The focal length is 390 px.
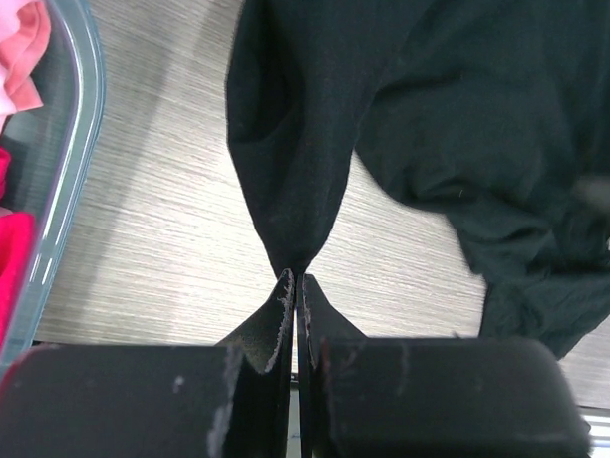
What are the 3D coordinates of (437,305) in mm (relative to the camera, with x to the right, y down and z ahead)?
(138, 80, 407)

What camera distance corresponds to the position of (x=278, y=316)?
9.5cm

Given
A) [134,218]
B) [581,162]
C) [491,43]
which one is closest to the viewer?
[134,218]

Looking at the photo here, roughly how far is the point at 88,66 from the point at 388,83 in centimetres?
20.2

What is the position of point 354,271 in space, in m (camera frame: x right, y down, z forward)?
(0.045, 0.039, 0.355)

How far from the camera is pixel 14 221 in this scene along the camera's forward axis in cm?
22.4

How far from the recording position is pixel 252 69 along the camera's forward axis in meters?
0.241

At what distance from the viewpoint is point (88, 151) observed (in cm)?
18.3

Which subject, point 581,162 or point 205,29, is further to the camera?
point 581,162

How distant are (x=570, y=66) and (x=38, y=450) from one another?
1.402ft

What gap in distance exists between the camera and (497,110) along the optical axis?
1.078ft

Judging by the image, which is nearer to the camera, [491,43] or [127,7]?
[127,7]

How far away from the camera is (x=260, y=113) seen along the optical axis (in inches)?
9.53

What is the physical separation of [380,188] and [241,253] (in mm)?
126

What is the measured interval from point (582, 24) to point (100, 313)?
452 millimetres

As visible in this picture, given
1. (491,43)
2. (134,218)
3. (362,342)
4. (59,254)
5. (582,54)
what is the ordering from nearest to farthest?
(362,342) < (59,254) < (134,218) < (491,43) < (582,54)

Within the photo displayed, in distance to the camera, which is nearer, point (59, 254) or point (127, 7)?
point (59, 254)

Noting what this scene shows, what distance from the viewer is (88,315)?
0.963ft

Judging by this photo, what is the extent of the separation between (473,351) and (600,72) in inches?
16.69

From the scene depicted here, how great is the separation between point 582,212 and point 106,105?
42.7 cm

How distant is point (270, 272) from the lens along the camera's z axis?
32.9cm

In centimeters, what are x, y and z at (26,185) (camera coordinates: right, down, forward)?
(-17.7, -2.8, 24.6)

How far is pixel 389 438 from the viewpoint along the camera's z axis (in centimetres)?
2.9
